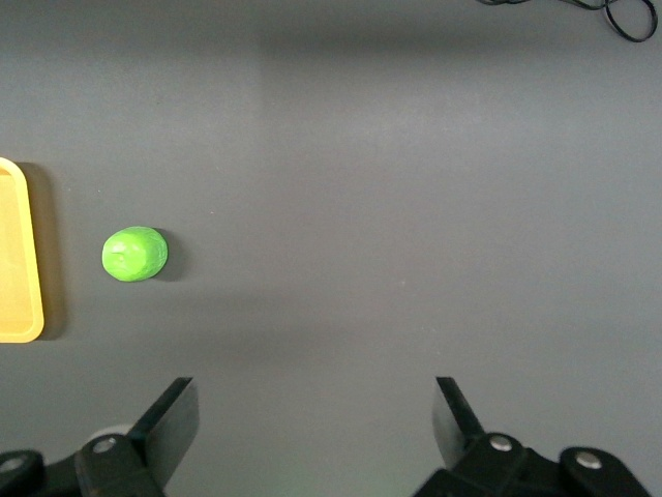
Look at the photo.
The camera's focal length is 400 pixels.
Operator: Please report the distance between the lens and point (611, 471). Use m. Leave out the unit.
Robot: 0.091
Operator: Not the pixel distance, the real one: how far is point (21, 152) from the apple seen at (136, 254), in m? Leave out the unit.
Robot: 0.239
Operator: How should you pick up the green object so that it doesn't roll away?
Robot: Center the jaws, then close gently.
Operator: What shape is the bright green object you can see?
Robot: It is roundish, like a slightly uneven ball.
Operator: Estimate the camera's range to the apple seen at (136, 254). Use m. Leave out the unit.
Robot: 0.521
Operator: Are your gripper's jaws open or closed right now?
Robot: They are open, with a wide gap between them.
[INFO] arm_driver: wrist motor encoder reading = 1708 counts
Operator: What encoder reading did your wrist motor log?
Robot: 1708 counts
